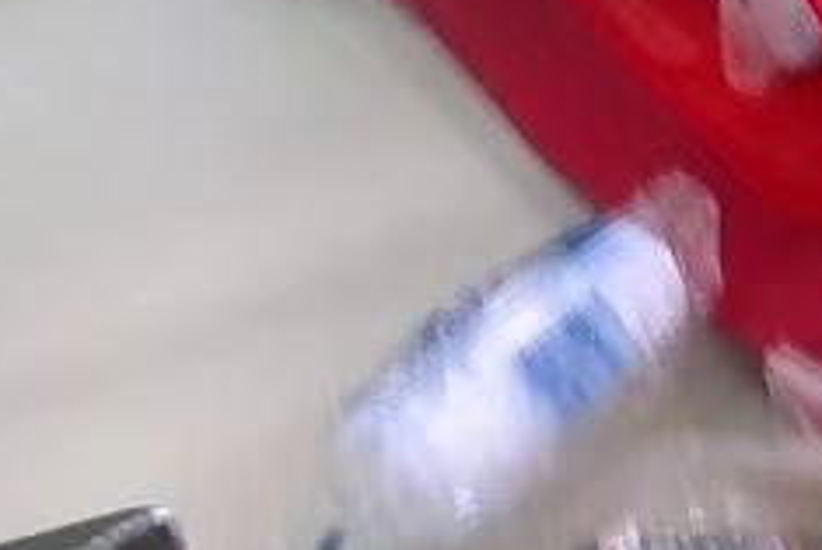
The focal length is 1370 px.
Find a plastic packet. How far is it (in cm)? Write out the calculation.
Pixel: (477, 408)
Edge pixels: (444, 309), (571, 444)
Size in the image = sqrt((571 - 444)^2 + (444 - 309)^2) = 185 px
Actual size: about 3.2 cm
Distance from the camera = focal length * actual size / size in the image = 1370 * 3.2 / 185 = 23.7 cm
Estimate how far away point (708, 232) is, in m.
0.25
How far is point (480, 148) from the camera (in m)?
0.28
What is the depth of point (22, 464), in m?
0.23
